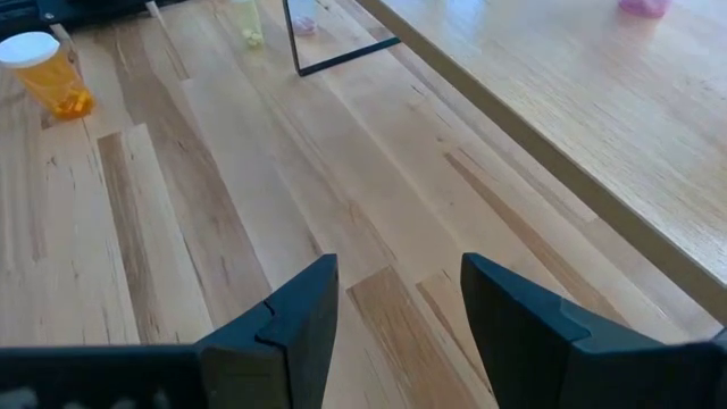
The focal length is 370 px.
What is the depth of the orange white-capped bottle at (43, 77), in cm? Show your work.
Real size ≈ 4.7 cm
Edge pixels: (29, 92), (66, 55)
Size in the image = √((66 − 29)² + (92 − 55)²) = 52 px
Depth = focal length × real size ÷ size in the image = 370 × 4.7 ÷ 52 = 33.4 cm
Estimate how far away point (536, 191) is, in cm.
30.7
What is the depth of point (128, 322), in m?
0.242
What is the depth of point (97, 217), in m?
0.289
